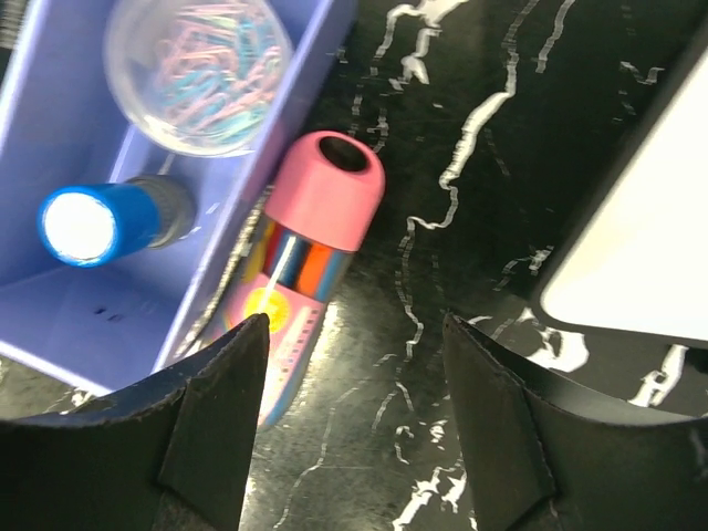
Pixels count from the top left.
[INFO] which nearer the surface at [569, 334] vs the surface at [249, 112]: The surface at [249, 112]
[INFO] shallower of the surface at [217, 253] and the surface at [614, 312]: The surface at [217, 253]
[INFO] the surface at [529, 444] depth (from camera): 7.3 cm
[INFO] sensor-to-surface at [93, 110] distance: 16.5 cm
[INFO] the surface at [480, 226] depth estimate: 20.4 cm
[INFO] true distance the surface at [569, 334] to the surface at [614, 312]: 4.0 cm
